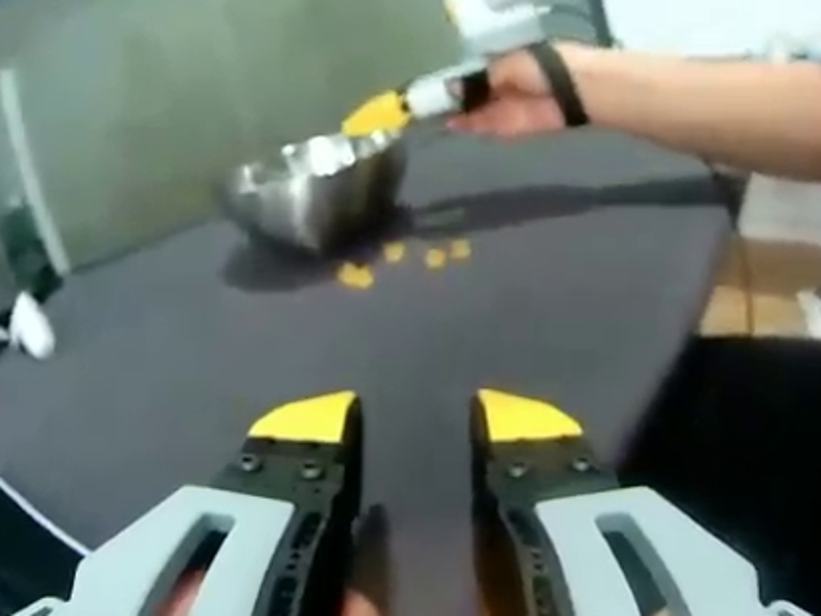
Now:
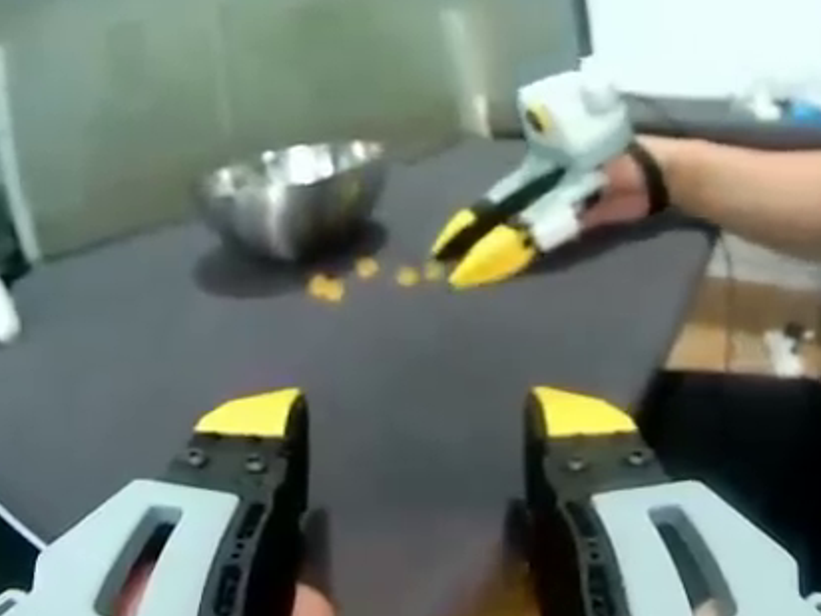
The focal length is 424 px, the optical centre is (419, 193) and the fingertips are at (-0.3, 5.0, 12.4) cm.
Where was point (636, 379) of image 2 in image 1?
[663, 351]
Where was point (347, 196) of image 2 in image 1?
[370, 182]
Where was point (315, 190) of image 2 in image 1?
[338, 179]
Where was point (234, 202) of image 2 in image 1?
[257, 198]
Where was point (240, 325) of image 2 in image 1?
[273, 322]
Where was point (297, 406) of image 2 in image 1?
[353, 409]
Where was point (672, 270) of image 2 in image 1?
[697, 236]
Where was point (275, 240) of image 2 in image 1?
[301, 232]
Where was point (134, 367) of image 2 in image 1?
[172, 372]
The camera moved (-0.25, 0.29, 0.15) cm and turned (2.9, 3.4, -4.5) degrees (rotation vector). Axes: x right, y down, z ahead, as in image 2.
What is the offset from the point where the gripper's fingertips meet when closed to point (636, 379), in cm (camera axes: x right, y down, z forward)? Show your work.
Match in image 1: (663, 351)
Lens distortion: too large to triangulate
Depth ≈ 18.2 cm
Right of the camera ≈ 11.1 cm
Down from the camera ≈ 9.5 cm
Offset = (right, down, depth) − fingertips = (11.1, 9.5, 18.2) − (-0.3, 5.0, 12.4) = (11.4, 4.5, 5.8) cm
If I closed now, would that point be between the fingertips? no
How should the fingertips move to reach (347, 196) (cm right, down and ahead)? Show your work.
Match in image 1: (370, 182)
Lens distortion: small
With the camera's turn undone = (370, 182) rotated by (-2.9, -3.4, 4.5) degrees = (345, 199)
Disparity in y = 199 − 196 = 3 px, too small to triangulate
Depth ≈ 34.7 cm
Right of the camera = (x − centre x) × depth ÷ focal length = (347 − 419) × 34.7 ÷ 424 = -5.9 cm
Down from the camera = (y − centre y) × depth ÷ focal length = (196 − 193) × 34.7 ÷ 424 = 0.2 cm
Offset = (right, down, depth) − fingertips = (-5.9, 0.2, 34.7) − (-0.3, 5.0, 12.4) = (-5.6, -4.8, 22.3) cm
If I closed now, would that point be between the fingertips? no
